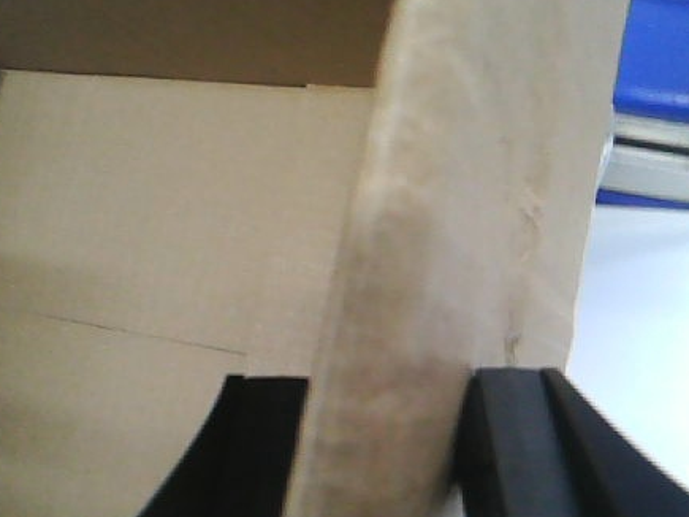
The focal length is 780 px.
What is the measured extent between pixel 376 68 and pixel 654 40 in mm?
549

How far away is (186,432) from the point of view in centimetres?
35.3

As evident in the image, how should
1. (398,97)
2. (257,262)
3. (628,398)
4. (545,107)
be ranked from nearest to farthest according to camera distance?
1. (398,97)
2. (545,107)
3. (257,262)
4. (628,398)

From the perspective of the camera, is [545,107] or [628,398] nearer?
[545,107]

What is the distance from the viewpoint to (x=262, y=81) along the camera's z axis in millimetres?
371

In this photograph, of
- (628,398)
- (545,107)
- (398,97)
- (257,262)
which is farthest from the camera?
(628,398)

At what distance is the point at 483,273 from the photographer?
0.114 metres

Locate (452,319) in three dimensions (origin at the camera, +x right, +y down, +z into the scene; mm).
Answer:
(14, 8, 99)

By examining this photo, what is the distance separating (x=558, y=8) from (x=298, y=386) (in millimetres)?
83

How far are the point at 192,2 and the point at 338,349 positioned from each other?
0.845ft

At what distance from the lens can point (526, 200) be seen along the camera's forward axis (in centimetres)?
14.3

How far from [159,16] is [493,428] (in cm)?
27.6

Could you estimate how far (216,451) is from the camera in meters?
0.095

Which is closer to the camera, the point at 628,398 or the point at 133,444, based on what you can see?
the point at 133,444

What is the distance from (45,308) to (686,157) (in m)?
0.655

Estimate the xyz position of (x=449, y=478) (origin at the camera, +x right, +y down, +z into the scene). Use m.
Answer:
(0.013, 0.028, 0.103)

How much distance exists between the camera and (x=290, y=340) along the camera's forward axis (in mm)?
345

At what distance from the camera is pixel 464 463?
0.331 ft

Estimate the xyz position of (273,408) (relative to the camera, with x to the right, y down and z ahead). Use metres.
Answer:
(-0.009, 0.018, 0.099)

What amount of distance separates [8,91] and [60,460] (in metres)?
0.192

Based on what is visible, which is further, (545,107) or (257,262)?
(257,262)

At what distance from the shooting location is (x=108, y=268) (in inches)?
15.16

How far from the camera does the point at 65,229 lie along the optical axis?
0.398 metres
